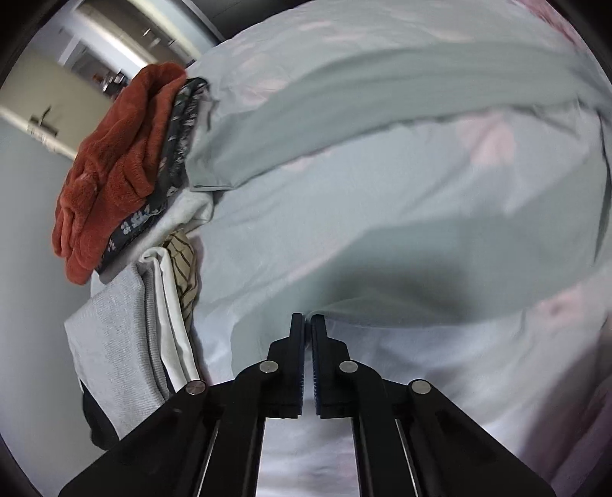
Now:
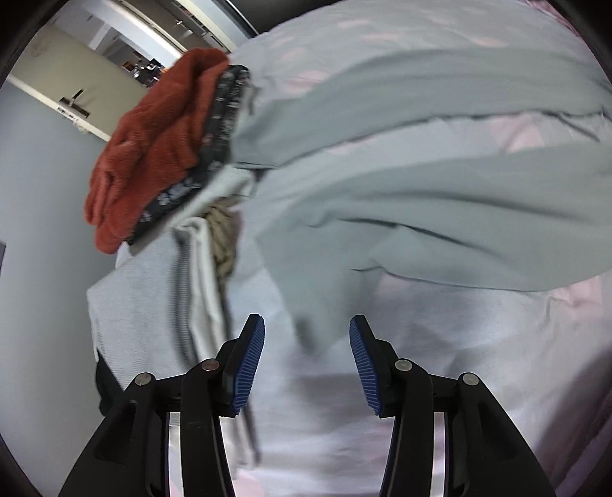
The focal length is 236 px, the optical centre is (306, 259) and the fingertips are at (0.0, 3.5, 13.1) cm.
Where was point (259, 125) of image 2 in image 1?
[213, 144]
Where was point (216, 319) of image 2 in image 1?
[186, 349]
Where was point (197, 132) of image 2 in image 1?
[153, 156]
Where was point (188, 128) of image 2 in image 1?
[143, 153]
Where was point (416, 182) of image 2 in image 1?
[376, 197]
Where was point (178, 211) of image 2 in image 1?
[140, 239]
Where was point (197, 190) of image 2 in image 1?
[157, 217]
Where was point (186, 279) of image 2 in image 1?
[152, 312]
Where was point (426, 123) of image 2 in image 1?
[386, 130]
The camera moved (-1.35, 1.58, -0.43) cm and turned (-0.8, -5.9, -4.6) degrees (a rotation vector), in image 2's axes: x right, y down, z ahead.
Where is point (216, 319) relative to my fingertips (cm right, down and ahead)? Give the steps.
Same point in image 1: (186, 349)
Lens distortion: too large to triangulate
Estimated depth ≈ 18.9 cm
Right of the camera ≈ -7.8 cm
Down from the camera ≈ 5.2 cm
From the fingertips = (right, down, depth) - fingertips = (-7.8, 5.2, 18.9) - (0.0, 3.5, 13.1) = (-7.8, 1.7, 5.8) cm
Between the fingers? no
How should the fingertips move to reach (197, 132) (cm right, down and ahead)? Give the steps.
Same point in image 1: (153, 156)
Lens distortion: noticeable, but triangulation still works here
With the camera's turn undone = (153, 156) rotated by (0.8, 5.9, 4.6) degrees = (193, 148)
Shift in y = 148 - 132 = 16 px
Pixels from centre = 148 - 259 = -111 px
Depth = (focal length * move down - pixels from centre * move ahead) / shift = (236 * 1.58 - (-111) * (-0.43)) / 16 = (372.88 - 47.73) / 16 = 325.15 / 16 = 20.3 cm
Right of the camera ≈ -11.5 cm
Down from the camera ≈ -13.4 cm
From the fingertips = (right, down, depth) - fingertips = (-11.5, -13.4, 20.3) - (0.0, 3.5, 13.1) = (-11.5, -16.9, 7.2) cm
Between the fingers? no
